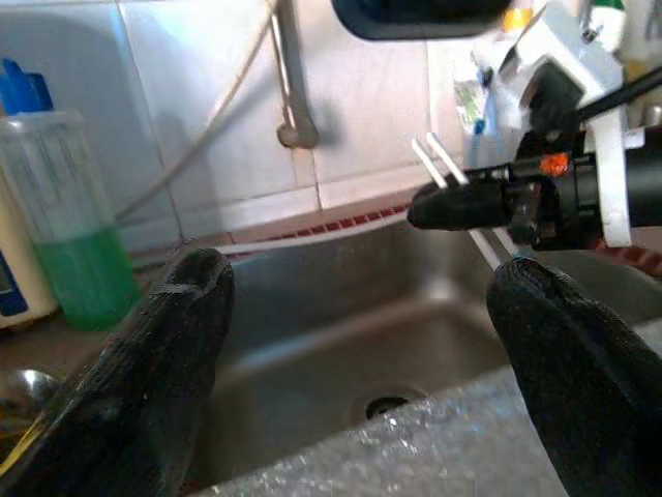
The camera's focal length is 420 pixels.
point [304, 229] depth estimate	536 millimeters
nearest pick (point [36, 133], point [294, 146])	Point [36, 133]
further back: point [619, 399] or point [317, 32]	Point [317, 32]
